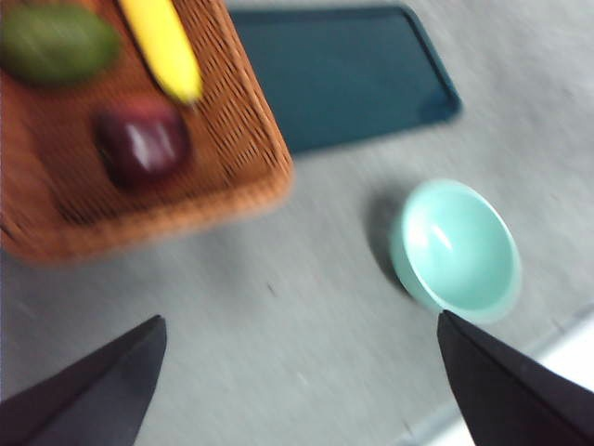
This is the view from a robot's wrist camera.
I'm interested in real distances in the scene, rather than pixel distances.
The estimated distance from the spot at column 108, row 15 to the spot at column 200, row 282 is 23.7 cm.
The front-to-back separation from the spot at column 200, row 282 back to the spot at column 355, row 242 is 6.6 cm.
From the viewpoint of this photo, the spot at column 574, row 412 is 7.2 cm away.
